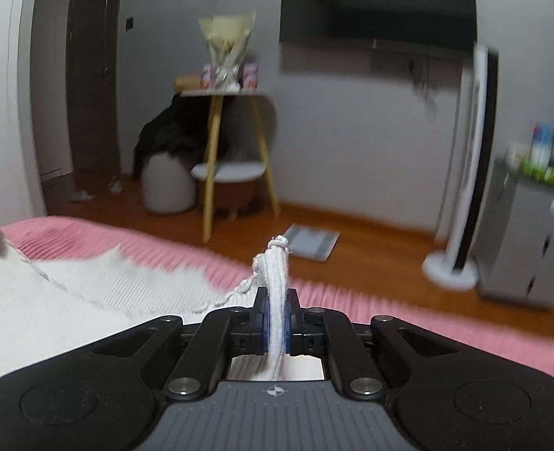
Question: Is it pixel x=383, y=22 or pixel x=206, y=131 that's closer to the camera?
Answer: Pixel x=383, y=22.

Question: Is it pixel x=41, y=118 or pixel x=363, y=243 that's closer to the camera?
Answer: Pixel x=363, y=243.

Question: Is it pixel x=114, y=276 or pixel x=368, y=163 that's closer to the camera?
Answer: Pixel x=114, y=276.

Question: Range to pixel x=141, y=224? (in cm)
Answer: Approximately 160cm.

